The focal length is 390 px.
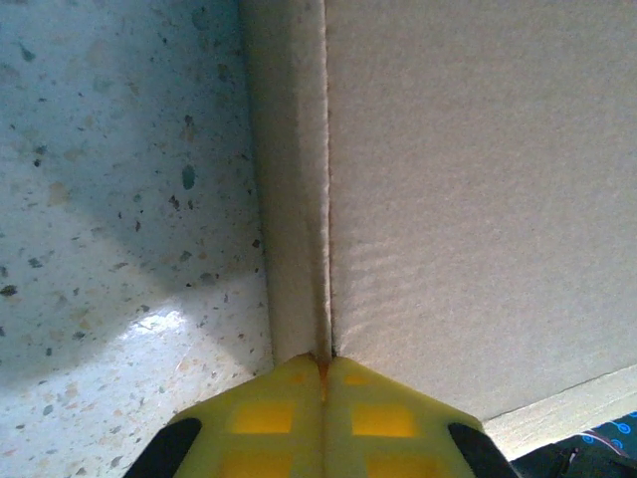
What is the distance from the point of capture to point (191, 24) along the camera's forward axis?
80mm

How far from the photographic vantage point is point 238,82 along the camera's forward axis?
9.2 centimetres

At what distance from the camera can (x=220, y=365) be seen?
0.385 ft

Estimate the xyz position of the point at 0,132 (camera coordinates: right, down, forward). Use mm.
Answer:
(-54, -18, 65)

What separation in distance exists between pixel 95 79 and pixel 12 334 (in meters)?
0.05

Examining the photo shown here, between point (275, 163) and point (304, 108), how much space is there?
19 millimetres

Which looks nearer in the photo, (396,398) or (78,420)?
(396,398)

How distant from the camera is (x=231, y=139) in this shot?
96 mm

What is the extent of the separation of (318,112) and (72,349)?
7.3cm

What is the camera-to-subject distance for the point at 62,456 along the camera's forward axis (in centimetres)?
9.1

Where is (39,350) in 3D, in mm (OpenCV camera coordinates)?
(-58, 23, 80)

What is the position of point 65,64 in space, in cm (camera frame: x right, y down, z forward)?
(-4.5, -3.1, 6.8)

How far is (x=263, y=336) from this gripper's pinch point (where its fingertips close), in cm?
3.9

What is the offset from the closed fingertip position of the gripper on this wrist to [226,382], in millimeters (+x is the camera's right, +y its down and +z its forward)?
(-30, 11, 28)

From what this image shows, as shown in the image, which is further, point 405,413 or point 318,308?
point 318,308

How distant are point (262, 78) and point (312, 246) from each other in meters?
0.04

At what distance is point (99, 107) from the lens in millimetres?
73

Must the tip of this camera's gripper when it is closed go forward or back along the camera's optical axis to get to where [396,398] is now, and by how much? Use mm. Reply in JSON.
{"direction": "back", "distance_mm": 23}

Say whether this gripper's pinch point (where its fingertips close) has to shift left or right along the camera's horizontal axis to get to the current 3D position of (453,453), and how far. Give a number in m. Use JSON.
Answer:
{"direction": "right", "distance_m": 0.018}

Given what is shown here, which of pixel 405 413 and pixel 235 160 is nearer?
pixel 405 413

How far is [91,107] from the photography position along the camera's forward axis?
7.2 cm

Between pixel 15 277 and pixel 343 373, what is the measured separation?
2.62 inches

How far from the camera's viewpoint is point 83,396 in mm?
89

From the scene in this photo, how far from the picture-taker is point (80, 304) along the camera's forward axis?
0.270 ft
